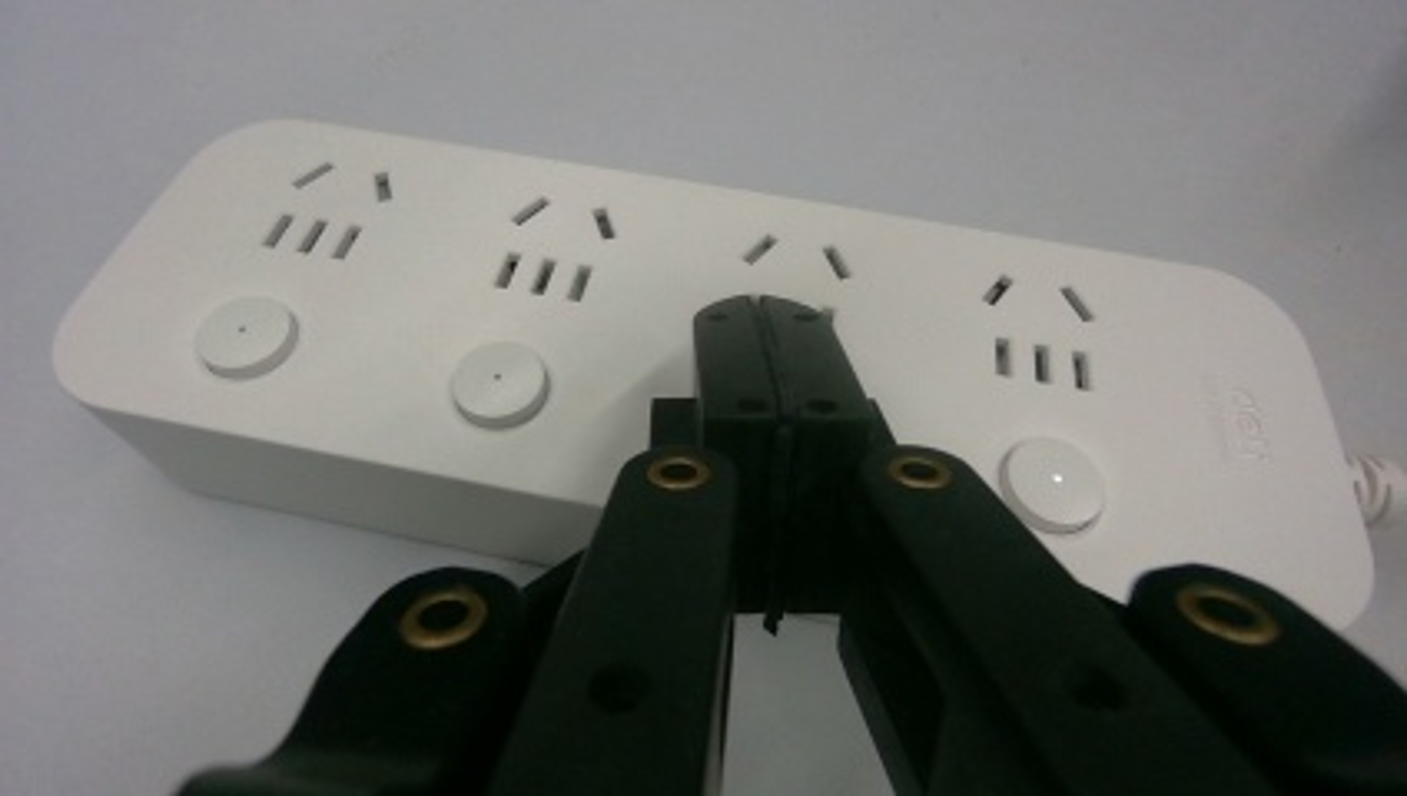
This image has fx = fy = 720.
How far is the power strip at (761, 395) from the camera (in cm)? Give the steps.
Real size ≈ 20.3 cm
Opposite edges: (88, 288), (1352, 490)
Size in the image = √((1352 − 88)² + (490 − 288)²) = 1280 px
Distance from the camera = focal length × real size / size in the image = 720 × 20.3 / 1280 = 11.4 cm
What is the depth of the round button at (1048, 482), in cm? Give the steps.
Real size ≈ 1.5 cm
Opposite edges: (1014, 448), (1089, 523)
Size in the image = √((1089 − 1014)² + (523 − 448)²) = 106 px
Distance from the camera = focal length × real size / size in the image = 720 × 1.5 / 106 = 10.2 cm
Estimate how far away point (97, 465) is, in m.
0.135
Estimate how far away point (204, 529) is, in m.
0.130
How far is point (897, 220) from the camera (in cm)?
13.4
